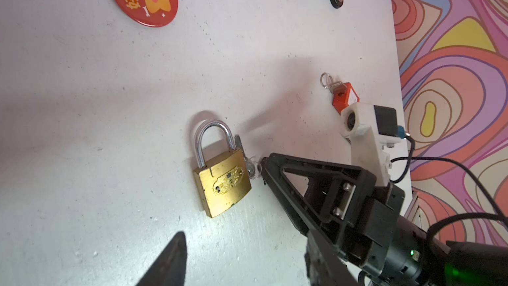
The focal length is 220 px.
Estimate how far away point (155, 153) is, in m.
0.17
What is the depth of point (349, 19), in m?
0.41
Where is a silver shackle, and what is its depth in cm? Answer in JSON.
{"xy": [213, 123], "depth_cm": 19.0}
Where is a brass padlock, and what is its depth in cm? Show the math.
Pixel: (222, 177)
Endpoints: (209, 120), (228, 208)
Span in pixels = √((228 − 209)² + (208 − 120)²) = 90 px
Physical span ≈ 7.2 cm
Distance from the camera = focal length × physical span ÷ span in pixels = 220 × 7.2 ÷ 90 = 17.6 cm
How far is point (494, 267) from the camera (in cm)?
15.0
